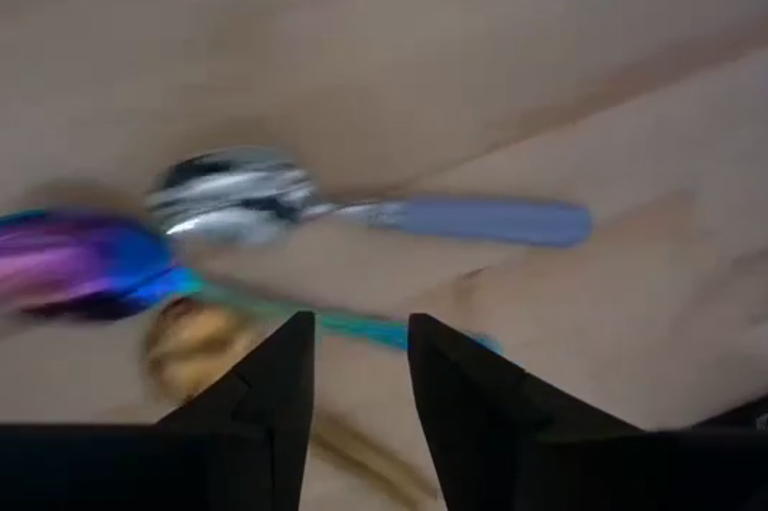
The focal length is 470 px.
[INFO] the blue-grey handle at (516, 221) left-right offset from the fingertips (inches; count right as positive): 2.6
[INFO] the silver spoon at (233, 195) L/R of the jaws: left
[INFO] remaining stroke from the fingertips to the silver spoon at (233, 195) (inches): 2.5
